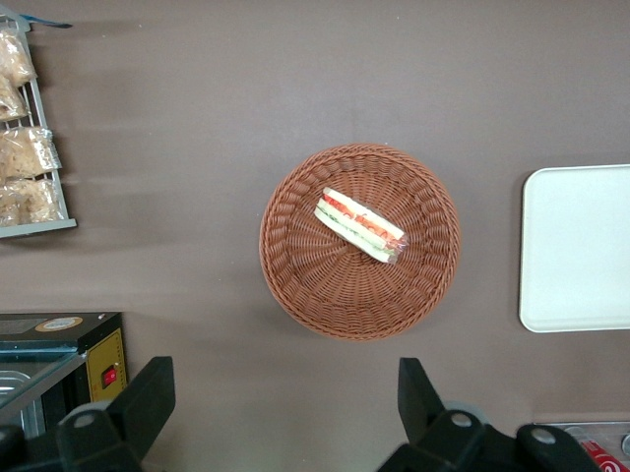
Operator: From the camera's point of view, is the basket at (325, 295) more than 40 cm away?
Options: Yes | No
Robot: Yes
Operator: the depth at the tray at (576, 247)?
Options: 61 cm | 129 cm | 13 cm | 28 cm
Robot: 61 cm
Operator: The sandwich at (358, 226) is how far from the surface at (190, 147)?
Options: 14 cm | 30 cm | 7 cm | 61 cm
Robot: 30 cm
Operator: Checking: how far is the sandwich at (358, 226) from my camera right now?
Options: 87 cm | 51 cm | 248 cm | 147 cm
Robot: 51 cm
